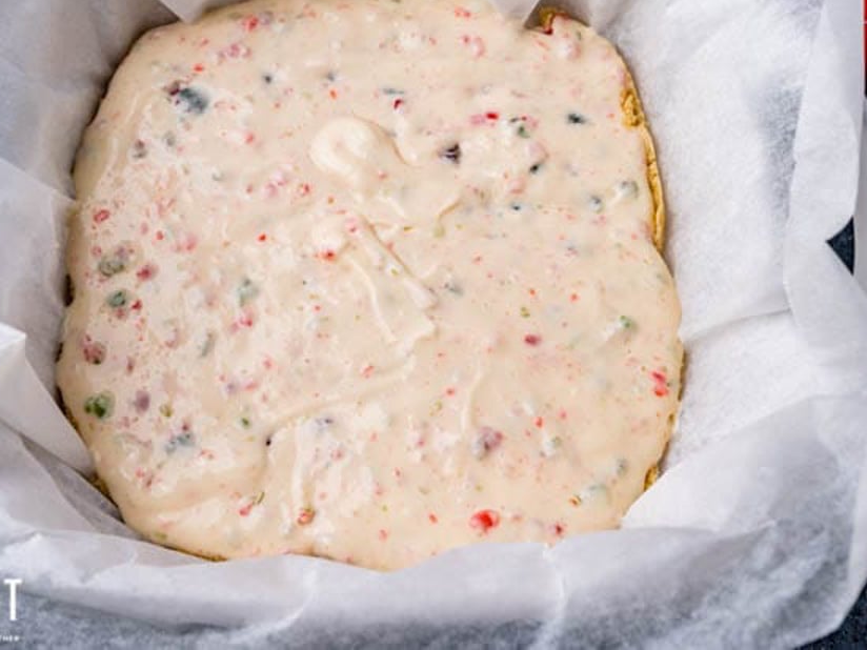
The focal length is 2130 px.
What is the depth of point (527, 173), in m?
0.719
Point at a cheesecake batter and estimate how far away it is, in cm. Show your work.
Location: (371, 282)
Edge pixels: (68, 271), (674, 291)
Apparent size = sqrt((674 - 68)^2 + (291 - 271)^2) = 606 px
Actual size ≈ 20.0 cm
Depth = focal length * actual size / apparent size = 2130 * 20.0 / 606 = 70.3 cm
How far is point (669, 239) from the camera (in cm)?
72.7
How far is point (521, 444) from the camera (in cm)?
67.5
